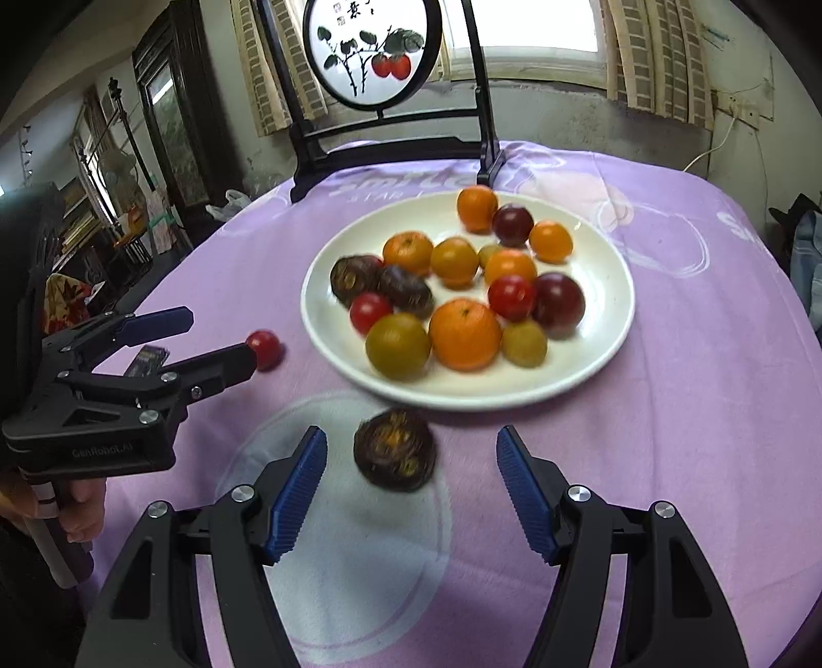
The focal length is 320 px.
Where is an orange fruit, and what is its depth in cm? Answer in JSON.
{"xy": [463, 330], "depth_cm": 17.6}
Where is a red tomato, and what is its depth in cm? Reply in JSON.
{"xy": [512, 295], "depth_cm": 17.7}
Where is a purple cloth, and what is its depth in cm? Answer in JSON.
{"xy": [617, 437], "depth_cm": 14.9}
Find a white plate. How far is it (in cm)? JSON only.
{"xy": [595, 265], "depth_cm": 22.7}
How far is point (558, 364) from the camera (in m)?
0.181
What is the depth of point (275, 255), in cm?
36.0
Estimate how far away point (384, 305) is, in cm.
20.9
